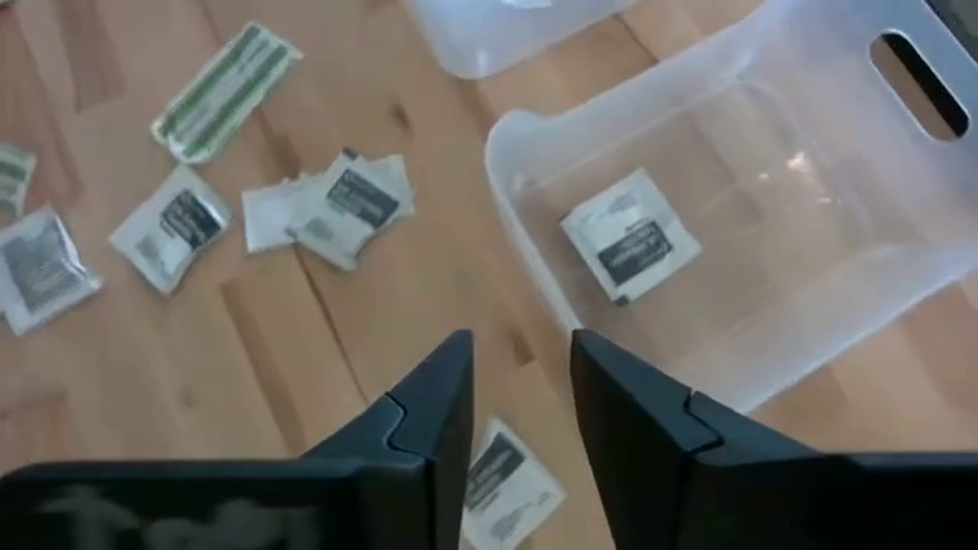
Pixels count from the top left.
Would a 4 centimeters slot accommodate the white packet located at [178, 222] widthwise? True or false?
=> false
What distance separates the white packet located at [178, 222] from the camera?
=> 26.5 centimeters
